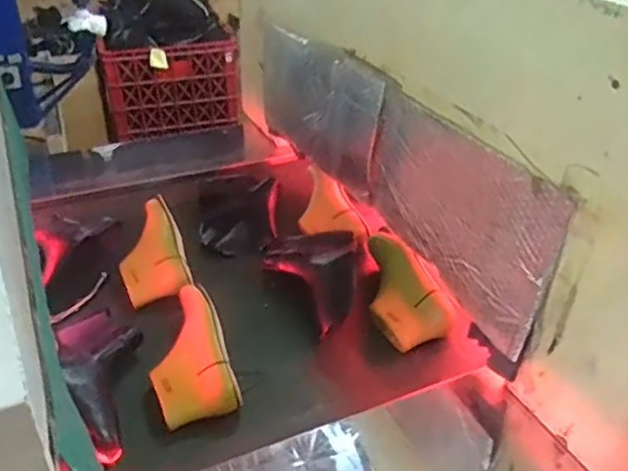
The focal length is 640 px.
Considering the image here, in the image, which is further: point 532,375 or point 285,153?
point 285,153

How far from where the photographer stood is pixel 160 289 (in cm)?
108.4

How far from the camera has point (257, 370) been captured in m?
1.021

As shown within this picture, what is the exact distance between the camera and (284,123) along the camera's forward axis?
1.448 m

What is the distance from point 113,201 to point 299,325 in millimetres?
461

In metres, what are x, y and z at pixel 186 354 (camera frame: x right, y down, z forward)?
(-0.184, 0.172, 0.924)

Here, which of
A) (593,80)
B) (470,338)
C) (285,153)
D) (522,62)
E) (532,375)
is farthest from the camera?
(285,153)

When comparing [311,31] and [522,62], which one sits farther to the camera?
[311,31]

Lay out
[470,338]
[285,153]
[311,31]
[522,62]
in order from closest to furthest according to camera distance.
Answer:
[522,62]
[470,338]
[311,31]
[285,153]

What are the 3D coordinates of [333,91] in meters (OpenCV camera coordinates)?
(0.035, -0.268, 1.193)

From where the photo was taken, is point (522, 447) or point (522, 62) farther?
point (522, 447)

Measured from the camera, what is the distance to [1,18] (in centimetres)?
166.3

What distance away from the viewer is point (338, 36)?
1.155 metres

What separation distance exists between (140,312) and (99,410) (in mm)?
248

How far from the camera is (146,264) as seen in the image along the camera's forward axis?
1.114 metres

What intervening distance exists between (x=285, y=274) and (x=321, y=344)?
17.3 cm

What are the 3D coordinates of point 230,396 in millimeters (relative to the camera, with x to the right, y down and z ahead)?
(-116, 223, 886)

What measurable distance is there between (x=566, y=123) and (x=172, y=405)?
0.614m

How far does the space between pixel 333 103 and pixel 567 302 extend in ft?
1.928

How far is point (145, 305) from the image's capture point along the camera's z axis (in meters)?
1.079

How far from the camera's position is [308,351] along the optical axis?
1025 mm

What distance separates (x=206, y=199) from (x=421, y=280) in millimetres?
471

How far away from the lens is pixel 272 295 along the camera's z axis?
113.0 cm
